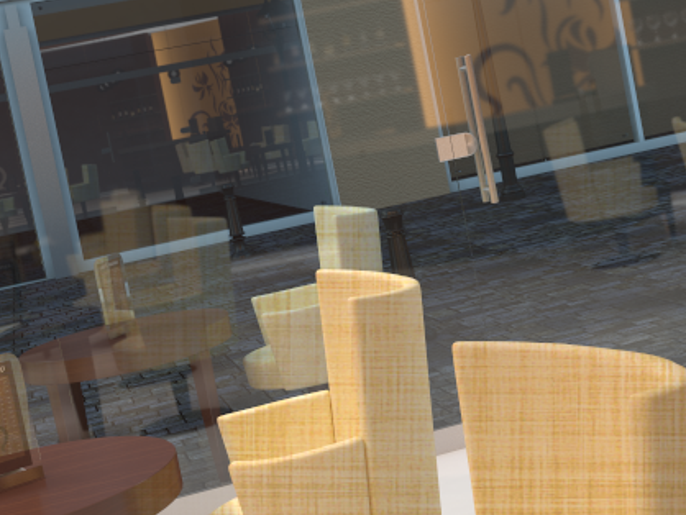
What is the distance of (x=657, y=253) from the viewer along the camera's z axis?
6.04 m

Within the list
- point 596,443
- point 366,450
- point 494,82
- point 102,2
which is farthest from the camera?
point 494,82

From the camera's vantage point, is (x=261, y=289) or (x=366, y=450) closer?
(x=366, y=450)

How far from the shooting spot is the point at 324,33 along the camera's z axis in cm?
567

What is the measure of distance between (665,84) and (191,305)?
216cm

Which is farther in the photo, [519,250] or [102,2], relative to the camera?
[519,250]

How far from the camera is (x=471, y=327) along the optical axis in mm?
5880

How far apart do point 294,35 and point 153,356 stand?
53.0 inches

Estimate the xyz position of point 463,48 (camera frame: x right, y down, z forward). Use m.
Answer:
(0.48, -0.84, 5.79)

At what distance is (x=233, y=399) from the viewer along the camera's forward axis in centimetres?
569

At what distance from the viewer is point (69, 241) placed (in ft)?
18.1

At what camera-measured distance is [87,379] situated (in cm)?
557

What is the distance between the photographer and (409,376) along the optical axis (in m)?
3.65

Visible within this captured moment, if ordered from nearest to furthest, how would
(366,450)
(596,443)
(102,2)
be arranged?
(596,443) → (366,450) → (102,2)

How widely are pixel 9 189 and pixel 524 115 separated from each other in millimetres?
2033

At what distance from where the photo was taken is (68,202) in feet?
18.1

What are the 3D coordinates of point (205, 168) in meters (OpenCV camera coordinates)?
(-0.52, -0.34, 5.61)

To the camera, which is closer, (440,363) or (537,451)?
(537,451)

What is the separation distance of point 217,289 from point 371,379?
2.19 meters

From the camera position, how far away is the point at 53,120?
5.47m

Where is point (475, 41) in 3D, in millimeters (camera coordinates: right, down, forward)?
(531, -869, 5802)

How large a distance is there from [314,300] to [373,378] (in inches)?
86.7

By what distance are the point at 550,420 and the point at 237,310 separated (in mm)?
3184
